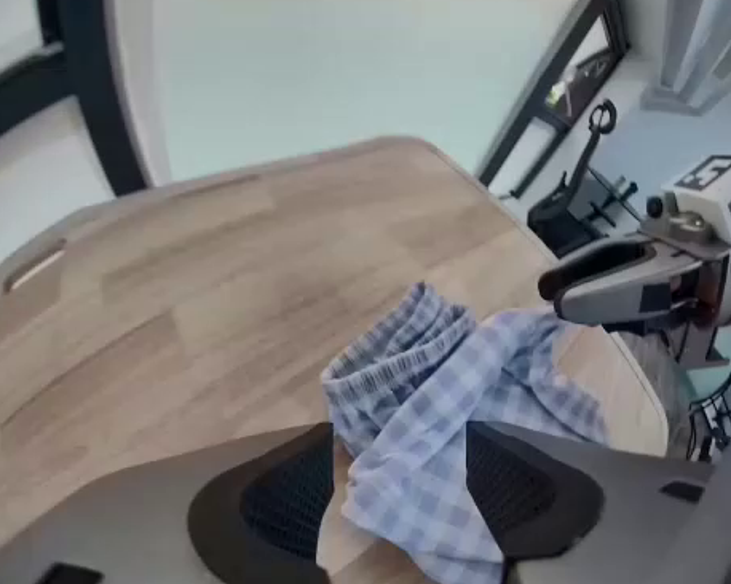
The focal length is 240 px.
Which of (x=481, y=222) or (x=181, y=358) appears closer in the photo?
(x=181, y=358)

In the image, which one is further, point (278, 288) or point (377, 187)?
point (377, 187)

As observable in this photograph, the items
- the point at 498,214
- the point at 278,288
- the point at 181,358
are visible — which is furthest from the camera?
the point at 498,214

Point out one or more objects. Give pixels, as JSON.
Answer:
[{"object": "pants", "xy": [438, 425]}]

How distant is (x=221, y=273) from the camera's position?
0.692 ft

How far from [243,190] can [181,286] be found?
14.2cm

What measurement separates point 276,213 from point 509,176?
7.138ft

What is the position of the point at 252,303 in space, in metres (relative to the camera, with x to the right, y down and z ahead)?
(-0.096, 0.009, 0.201)

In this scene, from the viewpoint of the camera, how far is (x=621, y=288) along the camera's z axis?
0.328ft

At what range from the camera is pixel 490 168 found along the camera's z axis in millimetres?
1327

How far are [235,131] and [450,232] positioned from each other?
0.63 m

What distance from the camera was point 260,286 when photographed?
0.695 feet

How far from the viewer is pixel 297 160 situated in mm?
332

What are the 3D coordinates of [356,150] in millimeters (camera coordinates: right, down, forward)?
(-20, -240, 384)

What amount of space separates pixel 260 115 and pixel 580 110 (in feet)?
7.58

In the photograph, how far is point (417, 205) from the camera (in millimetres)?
330

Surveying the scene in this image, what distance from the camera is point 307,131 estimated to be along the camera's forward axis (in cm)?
68.2

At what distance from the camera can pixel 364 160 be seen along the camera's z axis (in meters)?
0.37
